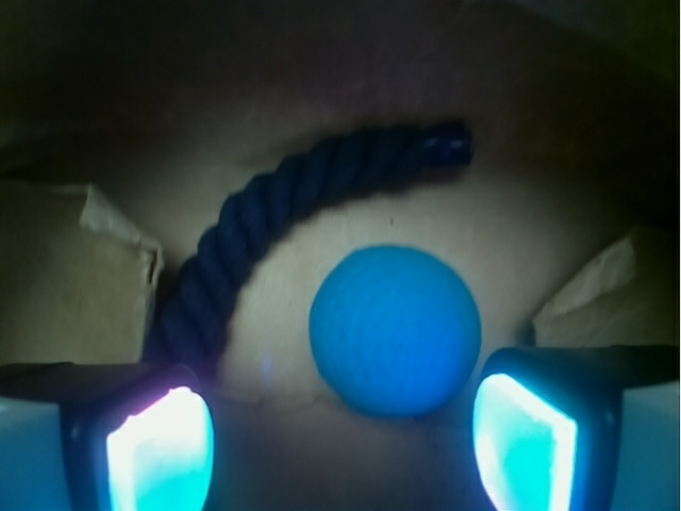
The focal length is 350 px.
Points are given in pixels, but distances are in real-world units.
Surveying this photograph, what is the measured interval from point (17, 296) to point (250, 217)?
87mm

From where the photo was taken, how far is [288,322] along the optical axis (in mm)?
106

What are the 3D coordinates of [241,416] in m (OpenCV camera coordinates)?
(-0.025, 0.047, 0.105)

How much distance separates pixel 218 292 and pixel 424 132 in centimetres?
7.3

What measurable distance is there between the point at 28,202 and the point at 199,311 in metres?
0.077

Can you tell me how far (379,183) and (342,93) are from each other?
27 millimetres

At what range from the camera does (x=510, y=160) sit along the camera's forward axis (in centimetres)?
10.2

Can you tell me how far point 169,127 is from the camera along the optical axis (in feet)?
0.348

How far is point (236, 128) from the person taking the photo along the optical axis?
10.5 cm

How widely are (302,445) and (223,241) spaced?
0.065 meters

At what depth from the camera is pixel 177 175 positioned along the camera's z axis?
10.8cm

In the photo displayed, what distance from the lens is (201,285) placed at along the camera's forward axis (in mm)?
98

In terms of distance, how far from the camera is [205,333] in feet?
0.319

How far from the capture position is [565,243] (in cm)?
10.1

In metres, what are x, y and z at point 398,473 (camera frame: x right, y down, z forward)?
(0.022, 0.063, 0.101)

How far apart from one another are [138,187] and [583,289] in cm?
13.7

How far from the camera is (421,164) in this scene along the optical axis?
0.317 ft

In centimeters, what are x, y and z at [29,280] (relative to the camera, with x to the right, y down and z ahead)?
(-9.9, 0.7, 11.1)
